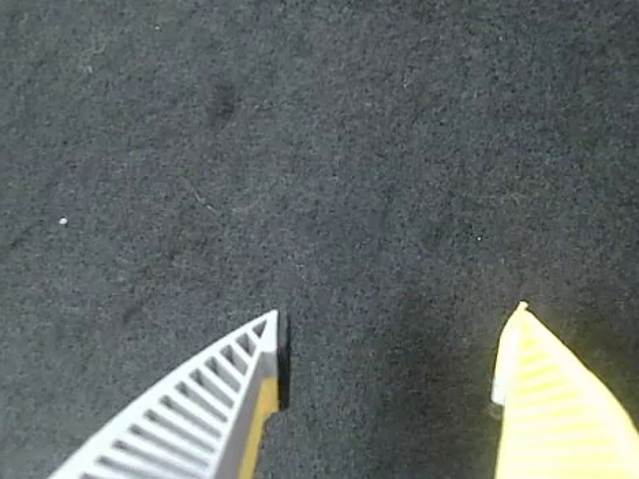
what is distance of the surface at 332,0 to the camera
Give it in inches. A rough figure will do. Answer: The surface at 332,0 sits about 7 inches away.
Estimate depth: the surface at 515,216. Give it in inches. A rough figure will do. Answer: Its depth is about 6 inches.
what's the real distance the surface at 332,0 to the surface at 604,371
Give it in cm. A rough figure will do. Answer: Roughly 12 centimeters in a straight line.
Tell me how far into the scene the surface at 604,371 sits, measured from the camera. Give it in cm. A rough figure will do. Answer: The depth is 15 centimeters.
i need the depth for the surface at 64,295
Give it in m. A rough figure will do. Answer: It's 0.17 meters away.
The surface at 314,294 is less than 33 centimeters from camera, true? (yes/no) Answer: Yes.
